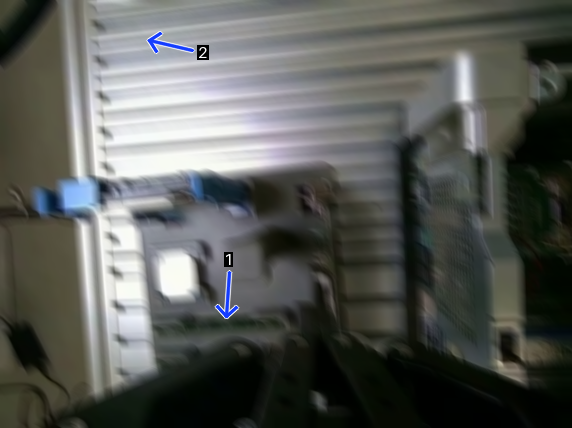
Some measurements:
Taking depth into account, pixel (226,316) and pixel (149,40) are three hundred eighteen millimetres apart.
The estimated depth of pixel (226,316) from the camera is three hundred seventy-nine millimetres.
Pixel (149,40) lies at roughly three hundred eighty-eight millimetres from the camera.
